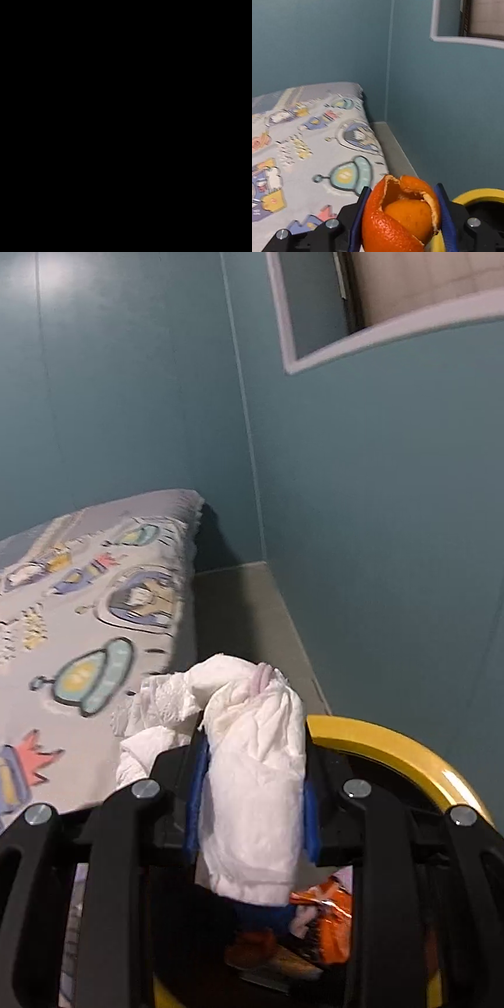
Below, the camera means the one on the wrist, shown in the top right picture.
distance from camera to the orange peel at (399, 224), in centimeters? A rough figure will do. 7 centimeters
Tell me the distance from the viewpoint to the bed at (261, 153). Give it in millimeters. 550 millimeters
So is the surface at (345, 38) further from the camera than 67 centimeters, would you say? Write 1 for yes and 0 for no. 1
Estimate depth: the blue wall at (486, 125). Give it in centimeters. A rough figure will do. 49 centimeters
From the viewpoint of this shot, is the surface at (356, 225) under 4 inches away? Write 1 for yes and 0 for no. 1
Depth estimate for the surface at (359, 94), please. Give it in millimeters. 1368 millimeters
